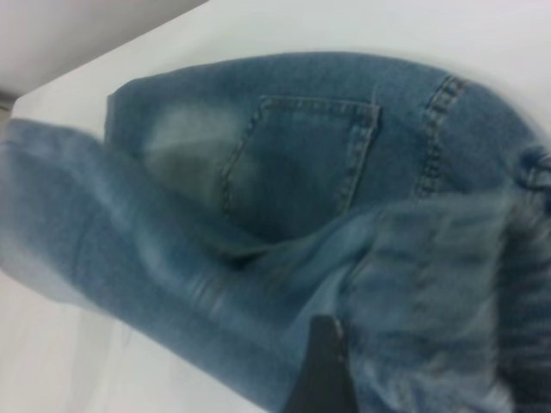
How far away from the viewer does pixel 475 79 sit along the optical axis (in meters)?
0.294

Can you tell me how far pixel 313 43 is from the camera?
1.328 feet

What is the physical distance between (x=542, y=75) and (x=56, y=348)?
57.6 cm

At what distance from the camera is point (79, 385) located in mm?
562

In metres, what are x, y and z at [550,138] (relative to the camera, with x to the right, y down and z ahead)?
(0.138, -0.036, 0.261)

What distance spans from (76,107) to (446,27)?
504 mm

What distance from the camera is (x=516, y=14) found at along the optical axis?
0.281m

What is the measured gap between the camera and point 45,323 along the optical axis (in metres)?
0.661

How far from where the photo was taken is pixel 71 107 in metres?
0.683

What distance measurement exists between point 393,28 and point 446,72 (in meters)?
0.062

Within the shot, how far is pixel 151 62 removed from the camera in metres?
0.605

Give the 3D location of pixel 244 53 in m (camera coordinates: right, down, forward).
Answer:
(-0.024, -0.142, 0.475)

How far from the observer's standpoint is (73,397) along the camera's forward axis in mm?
570

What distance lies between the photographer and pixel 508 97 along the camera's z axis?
0.277 metres

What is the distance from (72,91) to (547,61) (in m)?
0.585

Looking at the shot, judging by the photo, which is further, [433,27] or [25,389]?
[25,389]

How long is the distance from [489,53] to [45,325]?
59.3 cm

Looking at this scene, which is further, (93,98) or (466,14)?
(93,98)

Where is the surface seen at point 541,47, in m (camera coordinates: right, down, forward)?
(0.137, -0.083, 0.267)

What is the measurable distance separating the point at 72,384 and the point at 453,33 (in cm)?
51.1
